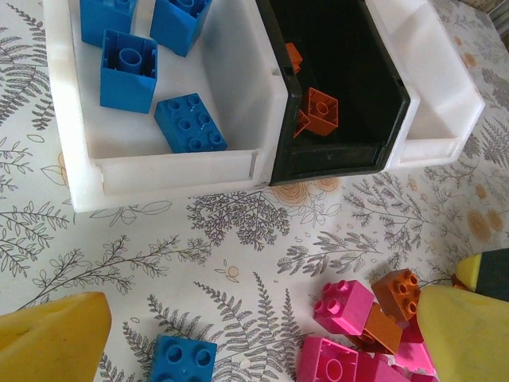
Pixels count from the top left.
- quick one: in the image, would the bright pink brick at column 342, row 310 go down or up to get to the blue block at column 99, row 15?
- Up.
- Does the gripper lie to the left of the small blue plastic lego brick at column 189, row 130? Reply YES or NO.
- NO.
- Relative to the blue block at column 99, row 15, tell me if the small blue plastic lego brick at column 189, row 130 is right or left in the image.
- Right.
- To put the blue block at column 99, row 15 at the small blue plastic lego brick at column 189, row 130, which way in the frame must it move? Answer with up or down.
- Down.
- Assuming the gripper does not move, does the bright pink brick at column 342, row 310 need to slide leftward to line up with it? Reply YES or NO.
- YES.
